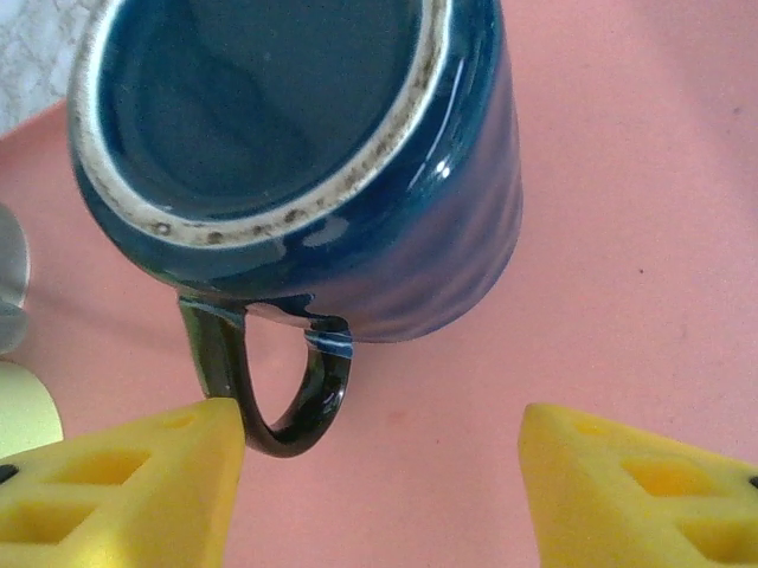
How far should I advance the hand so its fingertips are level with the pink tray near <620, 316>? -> 41 millimeters.
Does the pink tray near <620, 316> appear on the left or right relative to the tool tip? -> Right.
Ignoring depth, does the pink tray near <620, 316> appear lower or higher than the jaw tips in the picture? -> Higher.
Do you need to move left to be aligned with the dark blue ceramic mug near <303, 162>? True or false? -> True.
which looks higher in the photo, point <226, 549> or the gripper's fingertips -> The gripper's fingertips.
